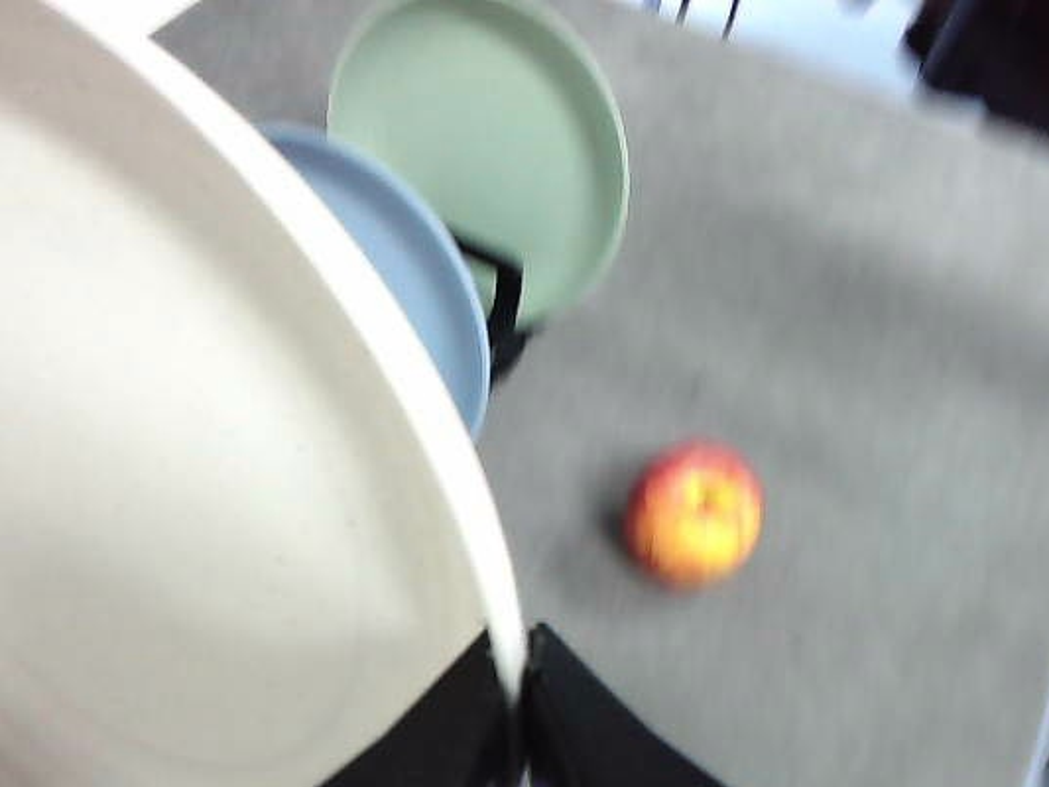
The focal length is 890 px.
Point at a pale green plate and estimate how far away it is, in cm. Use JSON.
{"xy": [477, 97], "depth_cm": 51.6}
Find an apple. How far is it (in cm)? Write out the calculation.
Location: (695, 502)
Edge pixels: (640, 477), (750, 550)
Apparent size = √((750 − 640)² + (550 − 477)²) = 132 px
True size ≈ 6.9 cm
Distance from the camera = focal length × true size / apparent size = 890 × 6.9 / 132 = 46.5 cm
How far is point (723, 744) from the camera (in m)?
0.47
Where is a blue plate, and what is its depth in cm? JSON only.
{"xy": [404, 237], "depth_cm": 41.5}
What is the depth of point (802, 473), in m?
0.56
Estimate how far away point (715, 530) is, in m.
0.46
